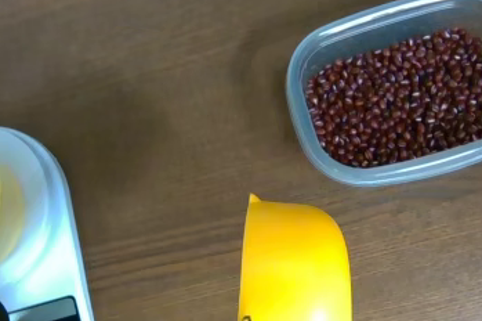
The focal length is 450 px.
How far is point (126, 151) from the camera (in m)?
0.39
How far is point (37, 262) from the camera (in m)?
0.35
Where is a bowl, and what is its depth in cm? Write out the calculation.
Position in the image: (467, 7)
Endpoints: (388, 4), (444, 174)
Apparent size = √((444 − 388)² + (174 − 4)²) = 179 px
True size ≈ 12.3 cm
Distance from the camera = focal length × true size ÷ apparent size = 450 × 12.3 ÷ 179 = 30.9 cm
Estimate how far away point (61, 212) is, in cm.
36.4
